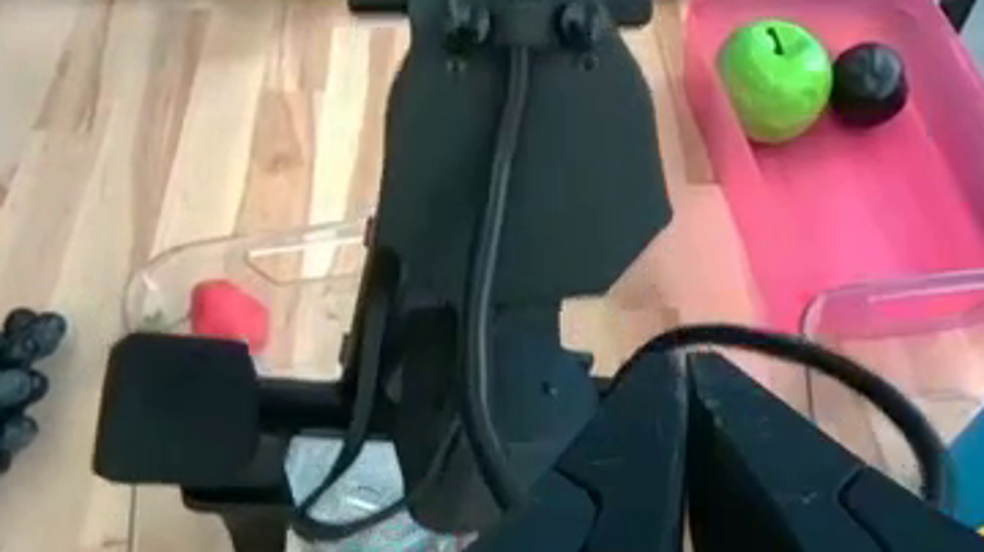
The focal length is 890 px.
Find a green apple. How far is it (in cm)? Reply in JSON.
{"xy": [774, 66], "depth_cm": 56.8}
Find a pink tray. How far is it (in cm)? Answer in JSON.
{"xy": [908, 200], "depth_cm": 60.5}
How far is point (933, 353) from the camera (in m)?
0.53
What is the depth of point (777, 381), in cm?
51.0
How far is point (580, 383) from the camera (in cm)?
24.3
